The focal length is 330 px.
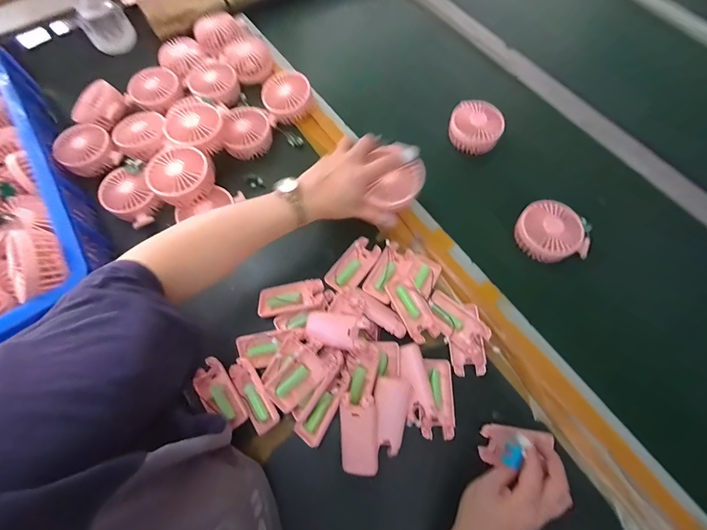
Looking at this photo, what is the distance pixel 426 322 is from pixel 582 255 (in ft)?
0.84

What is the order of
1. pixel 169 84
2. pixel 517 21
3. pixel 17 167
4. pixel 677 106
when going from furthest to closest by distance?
pixel 517 21 > pixel 677 106 > pixel 169 84 > pixel 17 167

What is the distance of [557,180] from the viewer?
0.58m

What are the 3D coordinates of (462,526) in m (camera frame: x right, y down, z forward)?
(0.116, 0.280, 0.351)

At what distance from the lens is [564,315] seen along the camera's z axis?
25.27 inches

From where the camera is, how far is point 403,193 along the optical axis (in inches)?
17.58

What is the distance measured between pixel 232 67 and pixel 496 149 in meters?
0.55

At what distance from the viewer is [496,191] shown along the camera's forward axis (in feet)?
2.19

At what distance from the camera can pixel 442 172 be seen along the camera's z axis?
2.469ft

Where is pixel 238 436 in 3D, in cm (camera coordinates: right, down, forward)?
(-14.6, 21.7, 41.4)

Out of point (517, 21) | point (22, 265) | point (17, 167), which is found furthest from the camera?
point (517, 21)

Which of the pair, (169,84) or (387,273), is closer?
(387,273)

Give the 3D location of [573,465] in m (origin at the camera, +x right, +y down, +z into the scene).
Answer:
(0.285, 0.260, 0.425)

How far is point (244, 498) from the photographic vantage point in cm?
30.9

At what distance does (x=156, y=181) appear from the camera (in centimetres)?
48.0

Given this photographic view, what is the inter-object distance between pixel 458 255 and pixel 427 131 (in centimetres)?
40.0

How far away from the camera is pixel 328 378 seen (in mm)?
408

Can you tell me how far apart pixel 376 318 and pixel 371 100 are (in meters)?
0.61

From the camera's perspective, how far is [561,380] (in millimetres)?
434

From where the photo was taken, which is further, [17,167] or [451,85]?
[451,85]

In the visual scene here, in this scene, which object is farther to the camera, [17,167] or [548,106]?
[548,106]

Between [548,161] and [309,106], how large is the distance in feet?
1.48

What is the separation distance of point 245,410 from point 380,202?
12.69 inches
